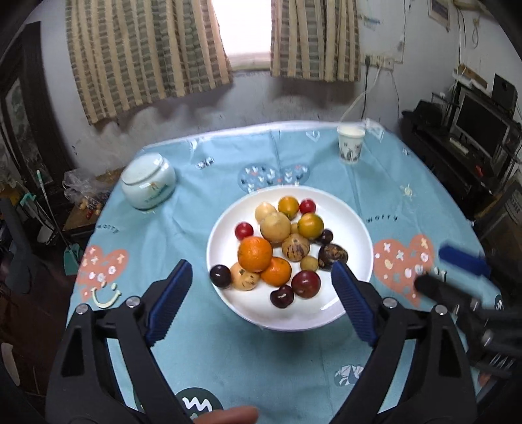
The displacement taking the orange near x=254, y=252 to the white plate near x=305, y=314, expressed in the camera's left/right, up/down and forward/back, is 67 mm to the right, 89 mm down and 1 mm forward.
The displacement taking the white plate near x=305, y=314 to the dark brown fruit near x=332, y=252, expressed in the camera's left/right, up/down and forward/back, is 45 mm to the right, 78 mm up and 37 mm forward.
